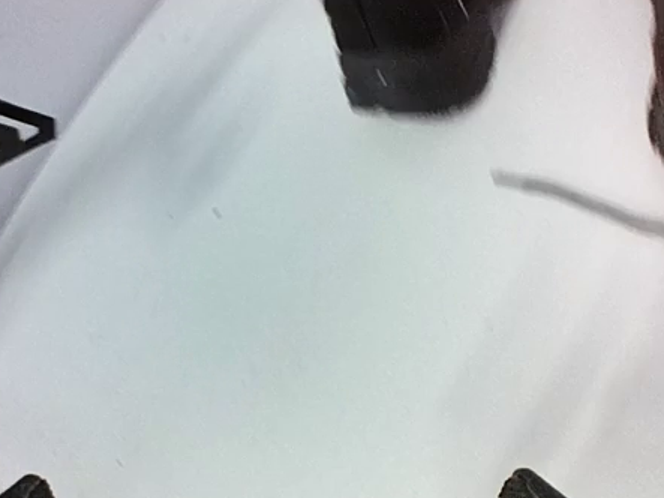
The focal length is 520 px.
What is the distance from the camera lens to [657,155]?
237 mm

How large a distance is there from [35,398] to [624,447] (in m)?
0.468

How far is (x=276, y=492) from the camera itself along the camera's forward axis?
0.264 metres

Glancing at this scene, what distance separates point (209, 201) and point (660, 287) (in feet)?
1.054

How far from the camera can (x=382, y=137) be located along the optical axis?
0.339 meters

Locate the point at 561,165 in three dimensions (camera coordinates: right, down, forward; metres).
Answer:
(0.127, -0.045, 0.264)

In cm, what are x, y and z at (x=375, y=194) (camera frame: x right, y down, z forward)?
(2.7, -3.4, 32.1)

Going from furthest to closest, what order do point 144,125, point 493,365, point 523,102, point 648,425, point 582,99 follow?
point 144,125 → point 523,102 → point 582,99 → point 493,365 → point 648,425

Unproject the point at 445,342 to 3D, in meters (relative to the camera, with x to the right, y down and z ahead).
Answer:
(0.059, 0.048, 0.257)

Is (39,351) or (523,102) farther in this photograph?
(39,351)

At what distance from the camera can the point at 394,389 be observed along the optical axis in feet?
0.852

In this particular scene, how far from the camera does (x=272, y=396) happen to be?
0.965 ft

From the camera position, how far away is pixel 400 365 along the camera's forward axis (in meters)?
0.264

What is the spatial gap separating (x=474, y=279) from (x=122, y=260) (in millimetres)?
309

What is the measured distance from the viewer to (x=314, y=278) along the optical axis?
12.48 inches

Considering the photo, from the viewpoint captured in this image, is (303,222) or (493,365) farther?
(303,222)

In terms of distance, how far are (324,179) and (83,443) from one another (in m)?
0.279

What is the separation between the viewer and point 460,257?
0.898 feet

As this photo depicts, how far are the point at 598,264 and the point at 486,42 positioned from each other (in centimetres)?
16.5

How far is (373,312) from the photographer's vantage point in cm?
28.5

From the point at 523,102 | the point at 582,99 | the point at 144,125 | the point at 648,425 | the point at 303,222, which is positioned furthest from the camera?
the point at 144,125

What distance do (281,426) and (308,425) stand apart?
18 mm

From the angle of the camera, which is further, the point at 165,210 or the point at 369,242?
the point at 165,210
